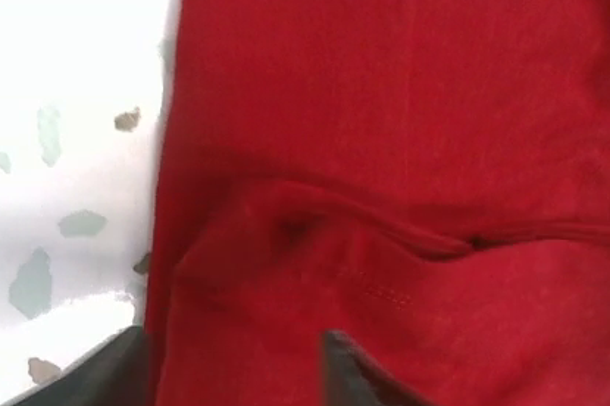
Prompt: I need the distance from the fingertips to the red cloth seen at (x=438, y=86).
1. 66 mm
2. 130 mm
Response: 2

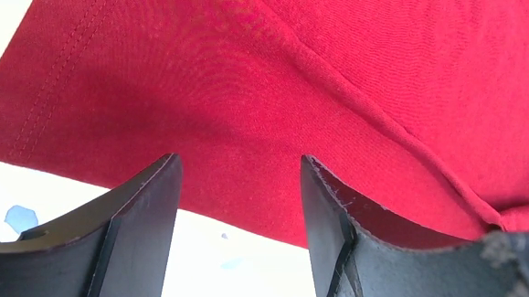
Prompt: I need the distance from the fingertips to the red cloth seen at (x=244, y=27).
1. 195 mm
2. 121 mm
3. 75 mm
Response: 3

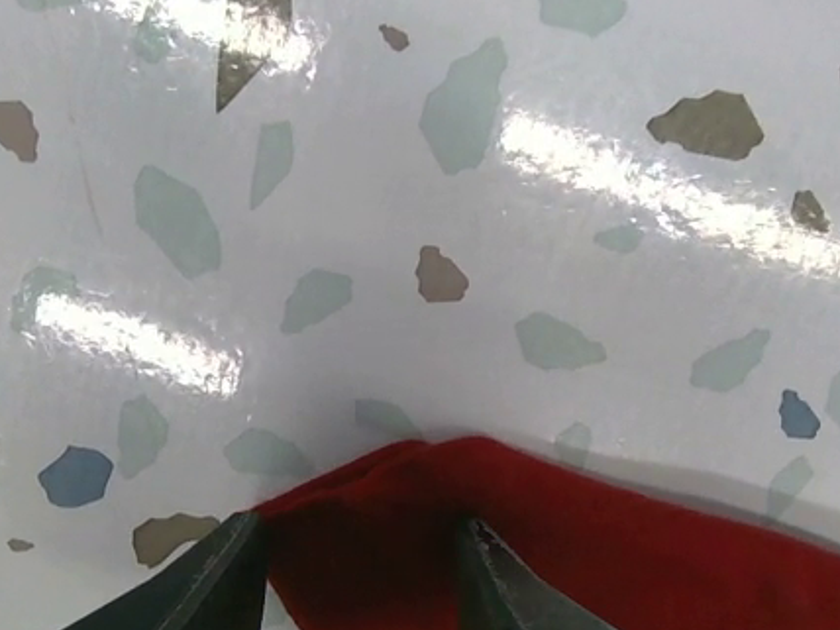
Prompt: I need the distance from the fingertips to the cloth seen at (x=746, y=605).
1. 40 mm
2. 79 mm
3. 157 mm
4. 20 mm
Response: 2

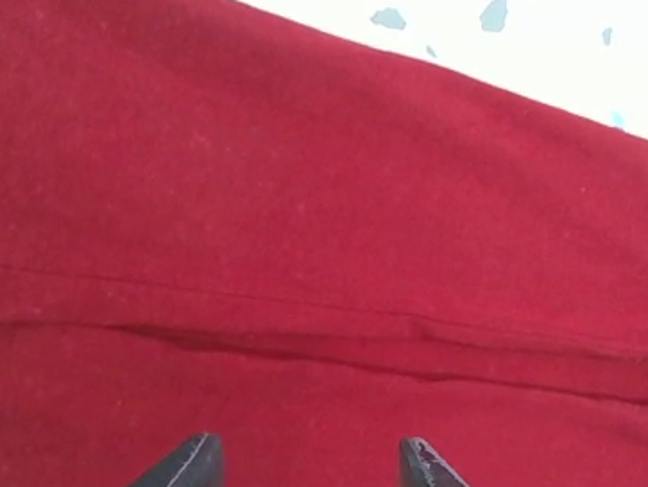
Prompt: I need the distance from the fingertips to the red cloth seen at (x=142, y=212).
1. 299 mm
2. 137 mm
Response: 2

